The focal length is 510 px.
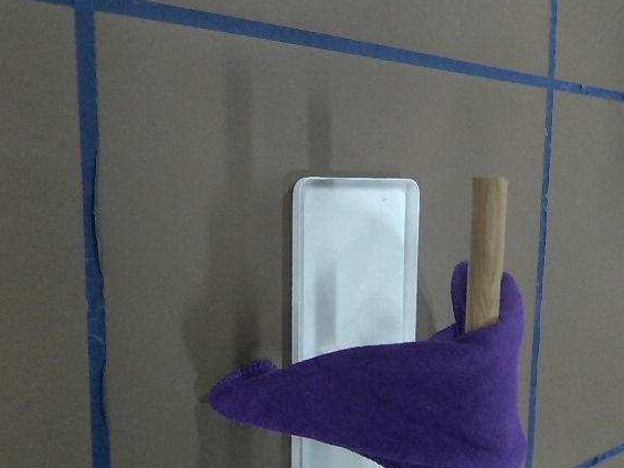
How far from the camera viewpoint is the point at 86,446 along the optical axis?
0.943 ft

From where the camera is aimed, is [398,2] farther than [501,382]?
Yes

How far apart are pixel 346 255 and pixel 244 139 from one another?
0.368ft

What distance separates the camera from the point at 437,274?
42.6cm

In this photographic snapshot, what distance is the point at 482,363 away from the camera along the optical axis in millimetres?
247

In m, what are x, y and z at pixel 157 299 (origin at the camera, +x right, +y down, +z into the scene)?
(-0.092, 0.039, 0.302)

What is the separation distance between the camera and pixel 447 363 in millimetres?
250

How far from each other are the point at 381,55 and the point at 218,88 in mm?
132

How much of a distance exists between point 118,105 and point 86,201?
0.056 meters

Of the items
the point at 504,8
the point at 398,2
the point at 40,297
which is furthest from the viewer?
the point at 504,8

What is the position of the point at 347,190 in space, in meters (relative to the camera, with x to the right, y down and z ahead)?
(0.025, -0.031, 0.368)

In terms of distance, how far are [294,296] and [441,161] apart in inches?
6.61

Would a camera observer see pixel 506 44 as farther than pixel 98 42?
Yes

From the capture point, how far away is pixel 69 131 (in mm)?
269

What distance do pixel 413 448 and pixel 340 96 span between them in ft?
0.754

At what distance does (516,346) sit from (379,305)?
143 mm

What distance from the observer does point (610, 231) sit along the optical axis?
1.839ft

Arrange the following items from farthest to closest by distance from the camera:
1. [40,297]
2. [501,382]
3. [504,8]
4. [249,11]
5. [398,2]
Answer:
[504,8] > [398,2] > [249,11] > [40,297] > [501,382]

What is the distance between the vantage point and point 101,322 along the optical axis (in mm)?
285

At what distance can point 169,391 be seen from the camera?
31.1 cm

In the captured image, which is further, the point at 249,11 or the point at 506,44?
the point at 506,44

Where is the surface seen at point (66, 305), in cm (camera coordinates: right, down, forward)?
(-13.3, 3.9, 27.6)

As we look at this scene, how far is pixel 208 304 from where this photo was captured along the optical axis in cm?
32.0
